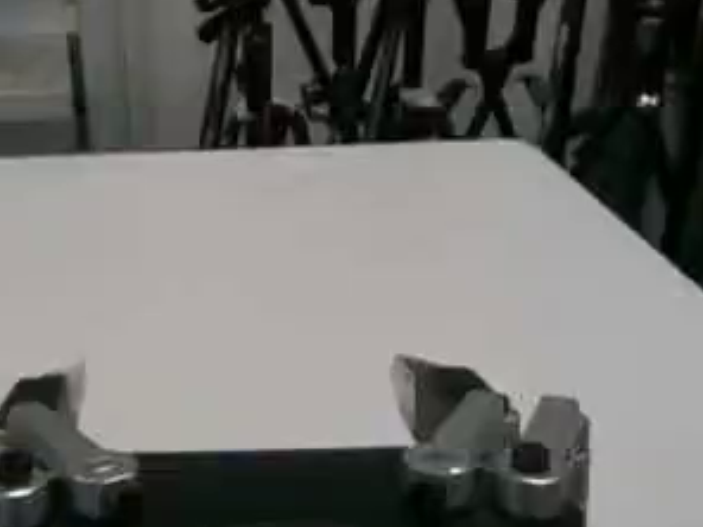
depth at the point at (x=594, y=366): 42.1 cm
depth at the point at (x=699, y=305): 48.4 cm
depth at the point at (x=466, y=338): 44.0 cm
depth at the point at (x=675, y=302): 48.3 cm
depth at the point at (x=243, y=381): 39.4 cm
depth at the point at (x=203, y=414): 36.7 cm
the point at (x=184, y=245) distance to camera: 52.3 cm
true distance the point at (x=466, y=338) to the point at (x=594, y=366): 6.4 cm
